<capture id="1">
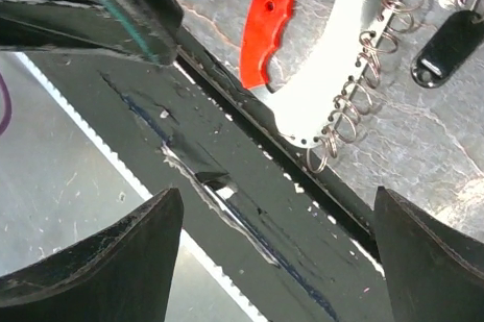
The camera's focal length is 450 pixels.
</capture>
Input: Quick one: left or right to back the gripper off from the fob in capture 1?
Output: left
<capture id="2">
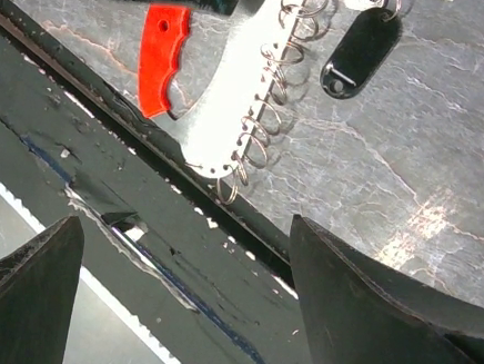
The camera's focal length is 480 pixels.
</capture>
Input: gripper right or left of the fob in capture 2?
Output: left
